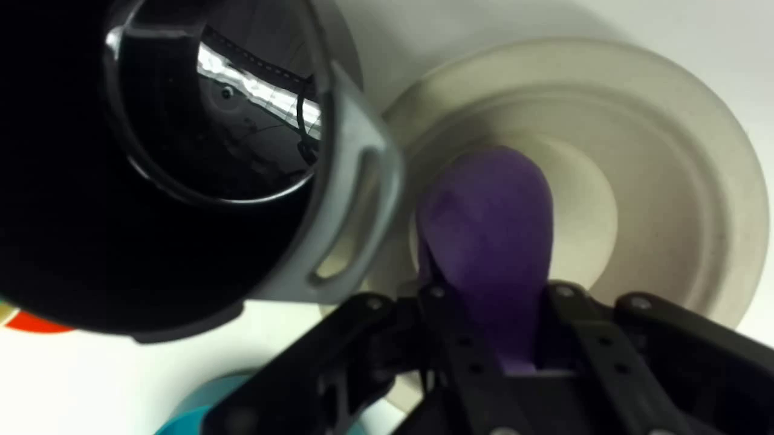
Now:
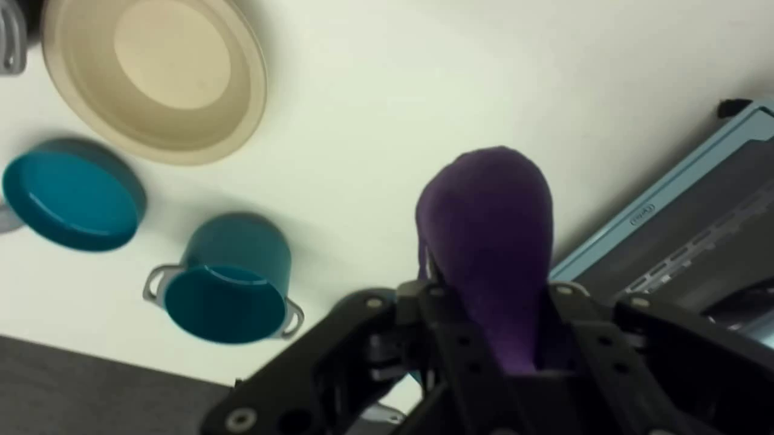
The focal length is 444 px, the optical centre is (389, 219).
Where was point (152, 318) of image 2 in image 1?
out of view
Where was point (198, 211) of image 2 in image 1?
out of view
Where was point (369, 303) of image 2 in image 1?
on the gripper
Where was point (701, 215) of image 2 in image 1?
out of view
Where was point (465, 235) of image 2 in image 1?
moved
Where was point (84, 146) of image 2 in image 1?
hidden
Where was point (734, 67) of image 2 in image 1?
out of view
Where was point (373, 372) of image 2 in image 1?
on the gripper
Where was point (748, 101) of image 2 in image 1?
out of view
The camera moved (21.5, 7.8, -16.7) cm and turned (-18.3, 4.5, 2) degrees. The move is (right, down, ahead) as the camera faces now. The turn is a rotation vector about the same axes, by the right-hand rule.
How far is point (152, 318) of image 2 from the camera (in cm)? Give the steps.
Same point in image 1: out of view, so can't triangulate
Depth ≈ 54.3 cm
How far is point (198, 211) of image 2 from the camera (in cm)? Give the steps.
Same point in image 1: out of view, so can't triangulate
Depth ≈ 45.2 cm
